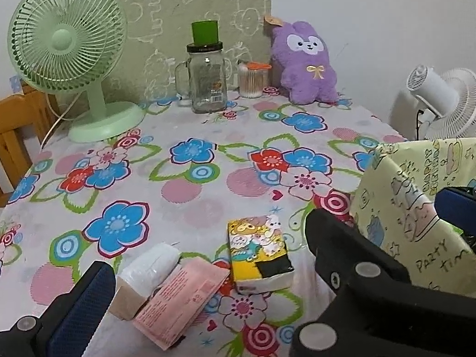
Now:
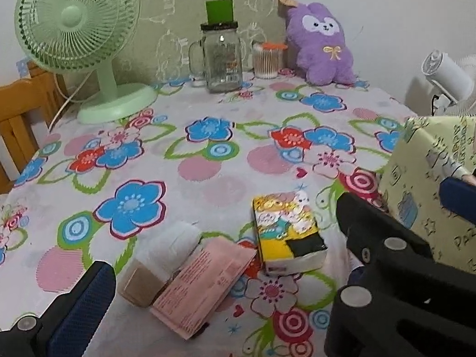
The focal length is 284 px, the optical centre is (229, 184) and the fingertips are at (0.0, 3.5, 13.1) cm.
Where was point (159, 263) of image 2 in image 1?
[141, 282]
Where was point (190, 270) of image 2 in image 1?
[169, 288]
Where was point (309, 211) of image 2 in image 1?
[279, 235]
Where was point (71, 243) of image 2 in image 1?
[61, 260]
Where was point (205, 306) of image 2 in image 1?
[181, 320]
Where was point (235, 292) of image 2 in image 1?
[209, 308]
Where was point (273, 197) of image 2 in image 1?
[246, 221]
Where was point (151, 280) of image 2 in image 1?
[133, 297]
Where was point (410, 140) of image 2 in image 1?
[378, 167]
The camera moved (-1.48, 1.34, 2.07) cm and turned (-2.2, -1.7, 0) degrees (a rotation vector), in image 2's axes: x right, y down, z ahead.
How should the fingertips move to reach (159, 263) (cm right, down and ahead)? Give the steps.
In image 1: (141, 282)
Lens distortion: too large to triangulate
Depth ≈ 20.8 cm
Right of the camera ≈ -5.4 cm
Down from the camera ≈ 6.1 cm
From the fingertips = (right, down, depth) - fingertips = (-5.4, 6.1, 20.8) - (0.0, 3.5, 13.1) = (-5.4, 2.6, 7.7) cm
Between the fingers? no
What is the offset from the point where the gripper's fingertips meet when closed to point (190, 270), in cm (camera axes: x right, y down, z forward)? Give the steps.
In image 1: (169, 288)
Lens distortion: too large to triangulate
Depth ≈ 21.5 cm
Right of the camera ≈ -3.1 cm
Down from the camera ≈ 6.8 cm
From the fingertips = (right, down, depth) - fingertips = (-3.1, 6.8, 21.5) - (0.0, 3.5, 13.1) = (-3.1, 3.3, 8.4) cm
Between the fingers? no
